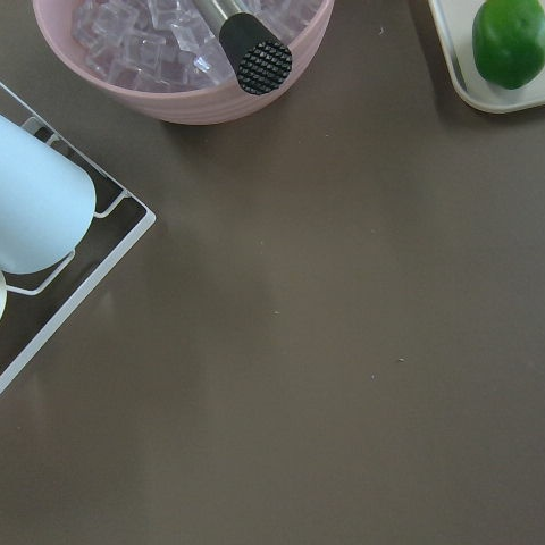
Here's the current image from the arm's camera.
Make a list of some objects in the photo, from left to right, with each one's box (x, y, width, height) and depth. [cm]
1. pink bowl: [33, 0, 301, 125], 31.9 cm
2. clear ice cube: [85, 36, 35, 45], 35.3 cm
3. clear ice cube: [106, 58, 36, 31], 35.0 cm
4. clear ice cube: [123, 30, 43, 42], 35.5 cm
5. clear ice cube: [133, 70, 38, 23], 35.1 cm
6. clear ice cube: [157, 51, 38, 35], 35.4 cm
7. clear ice cube: [170, 14, 45, 37], 35.2 cm
8. black and silver muddler: [193, 0, 99, 95], 27.5 cm
9. clear ice cube: [193, 39, 41, 46], 34.5 cm
10. clear ice cube: [255, 9, 47, 35], 34.6 cm

